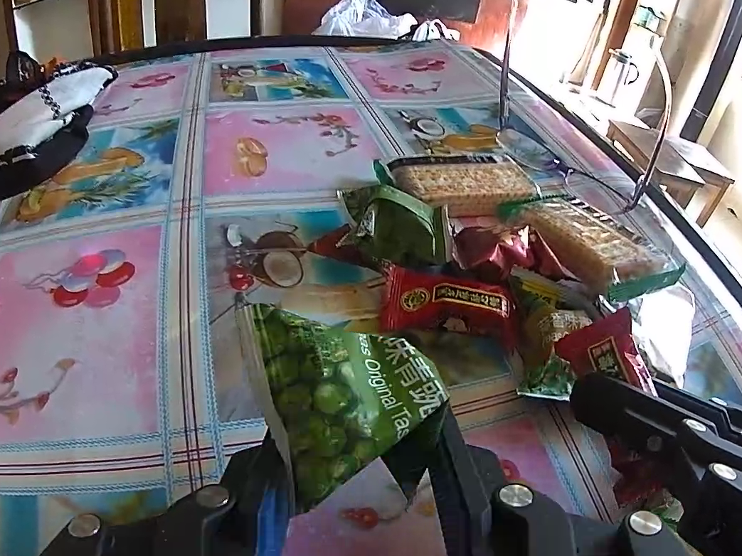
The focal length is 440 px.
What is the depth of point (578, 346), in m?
0.147
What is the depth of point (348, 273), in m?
0.217
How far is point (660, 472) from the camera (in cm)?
10.0
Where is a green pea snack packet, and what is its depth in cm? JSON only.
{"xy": [340, 398], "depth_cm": 9.1}
